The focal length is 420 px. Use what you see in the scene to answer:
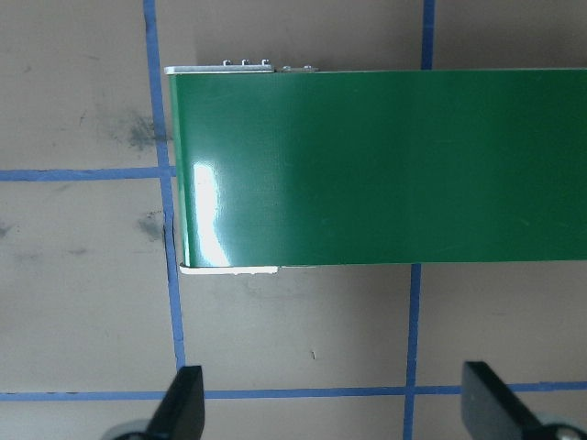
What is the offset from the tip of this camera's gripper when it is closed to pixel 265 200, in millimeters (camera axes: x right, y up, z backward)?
(-37, 74, -178)

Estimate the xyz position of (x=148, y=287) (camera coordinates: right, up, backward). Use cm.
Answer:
(-14.9, -6.8, -42.5)

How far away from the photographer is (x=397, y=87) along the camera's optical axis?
12.63 inches

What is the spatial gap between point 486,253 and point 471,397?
0.780 ft

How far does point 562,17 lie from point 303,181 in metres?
0.275

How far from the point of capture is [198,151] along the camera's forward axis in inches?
12.97

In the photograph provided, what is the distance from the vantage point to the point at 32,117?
1.270 ft

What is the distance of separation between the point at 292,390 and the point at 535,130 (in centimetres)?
33.9

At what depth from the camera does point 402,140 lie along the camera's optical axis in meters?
0.330

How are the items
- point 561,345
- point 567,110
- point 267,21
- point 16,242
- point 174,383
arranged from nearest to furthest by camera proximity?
1. point 174,383
2. point 567,110
3. point 267,21
4. point 16,242
5. point 561,345

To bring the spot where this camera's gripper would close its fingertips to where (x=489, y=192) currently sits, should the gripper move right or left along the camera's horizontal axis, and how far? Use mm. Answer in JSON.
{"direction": "right", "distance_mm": 142}

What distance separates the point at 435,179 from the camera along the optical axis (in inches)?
13.28

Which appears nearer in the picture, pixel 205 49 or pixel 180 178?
pixel 180 178

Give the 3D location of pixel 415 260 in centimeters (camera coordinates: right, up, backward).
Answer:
(9.7, -3.4, -35.1)

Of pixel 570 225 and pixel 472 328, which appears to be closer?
pixel 570 225

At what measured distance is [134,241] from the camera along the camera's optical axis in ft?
1.357

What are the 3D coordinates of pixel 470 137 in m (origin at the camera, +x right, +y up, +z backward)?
(0.135, 0.064, -0.331)

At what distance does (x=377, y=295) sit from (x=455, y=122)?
0.187m

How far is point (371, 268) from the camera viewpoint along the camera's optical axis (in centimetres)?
42.1

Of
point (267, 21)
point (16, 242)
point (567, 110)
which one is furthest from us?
point (16, 242)

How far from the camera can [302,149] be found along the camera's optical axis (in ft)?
1.084

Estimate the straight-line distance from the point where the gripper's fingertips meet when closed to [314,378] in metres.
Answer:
0.308

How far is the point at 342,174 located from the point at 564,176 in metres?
0.179

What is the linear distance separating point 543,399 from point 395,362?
16.9cm

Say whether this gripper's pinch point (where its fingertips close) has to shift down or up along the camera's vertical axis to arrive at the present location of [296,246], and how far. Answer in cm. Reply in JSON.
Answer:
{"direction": "up", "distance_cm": 3.7}

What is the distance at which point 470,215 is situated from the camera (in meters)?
0.344
